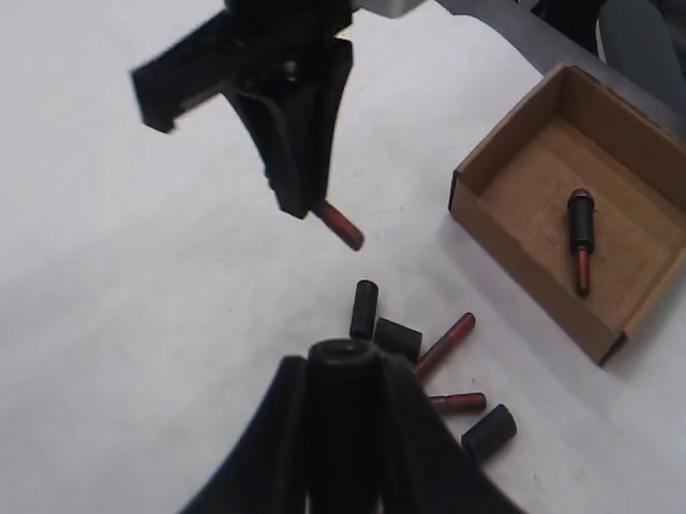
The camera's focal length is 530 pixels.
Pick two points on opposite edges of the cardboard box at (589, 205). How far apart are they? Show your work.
Physical size ≈ 13.5 cm
Edge pixels: (516, 279), (663, 132)
Size in pixels = √((663 - 516)² + (279 - 132)²) = 208 px
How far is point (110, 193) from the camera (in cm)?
40.1
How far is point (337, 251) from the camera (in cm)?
37.1
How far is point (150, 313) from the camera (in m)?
0.347
